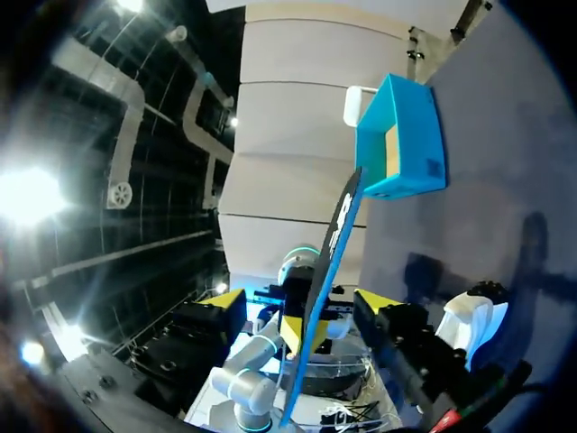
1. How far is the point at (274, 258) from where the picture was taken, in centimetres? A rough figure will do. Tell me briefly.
The point at (274, 258) appears at a camera distance of 192cm.
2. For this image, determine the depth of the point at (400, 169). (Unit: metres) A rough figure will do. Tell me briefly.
The point at (400, 169) lies at roughly 0.35m from the camera.
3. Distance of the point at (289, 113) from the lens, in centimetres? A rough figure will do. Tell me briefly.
The depth of the point at (289, 113) is 170cm.
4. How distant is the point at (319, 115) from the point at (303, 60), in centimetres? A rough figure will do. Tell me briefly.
The real-world distance between the point at (303, 60) and the point at (319, 115) is approximately 64cm.
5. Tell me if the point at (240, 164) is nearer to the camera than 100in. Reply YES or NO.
YES
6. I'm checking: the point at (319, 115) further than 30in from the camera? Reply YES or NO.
YES
